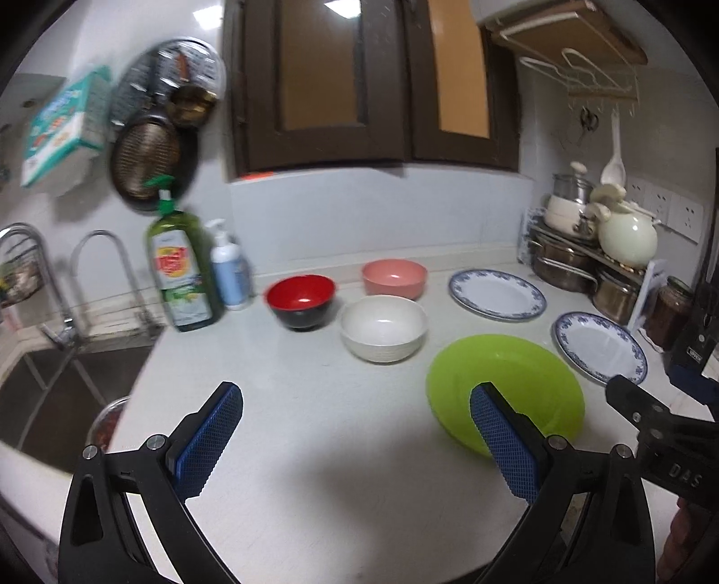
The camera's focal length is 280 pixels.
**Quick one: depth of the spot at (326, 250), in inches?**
Approx. 22.2 in.

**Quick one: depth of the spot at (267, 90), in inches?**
Approx. 16.2 in.

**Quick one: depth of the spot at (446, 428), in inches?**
Approx. 9.9 in.

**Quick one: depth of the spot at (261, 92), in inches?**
Approx. 16.3 in.

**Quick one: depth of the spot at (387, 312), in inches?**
Approx. 16.8 in.

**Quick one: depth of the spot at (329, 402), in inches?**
Approx. 12.3 in.

